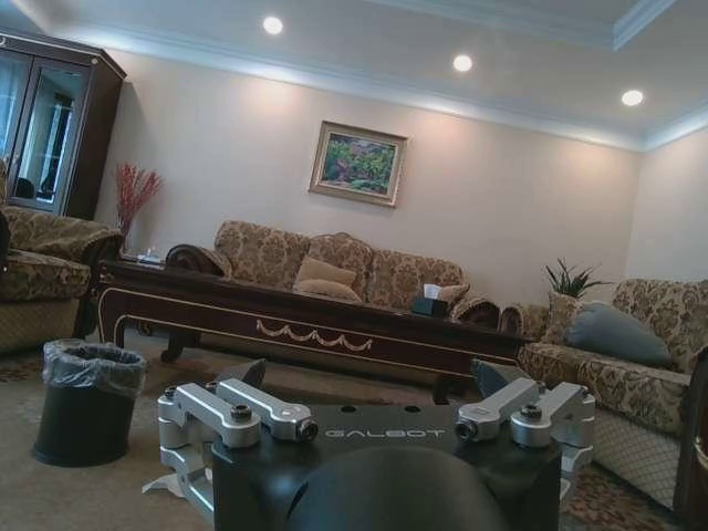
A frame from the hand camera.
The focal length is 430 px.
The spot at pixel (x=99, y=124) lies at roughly 3.58 m from the camera.
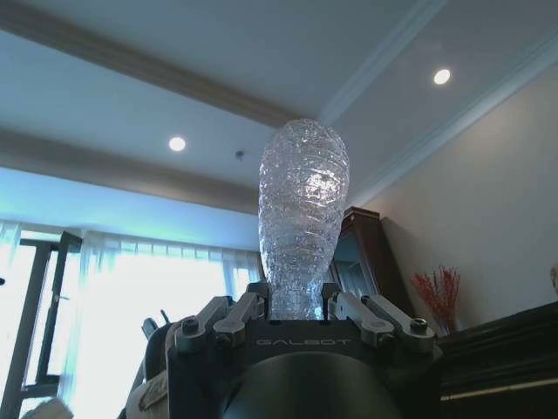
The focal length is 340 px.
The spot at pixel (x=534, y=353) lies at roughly 0.58 m from the camera.
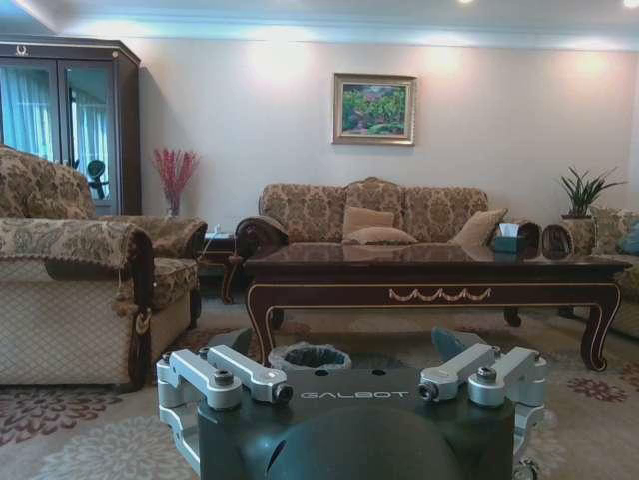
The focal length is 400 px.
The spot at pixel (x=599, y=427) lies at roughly 1.33 m from the camera.
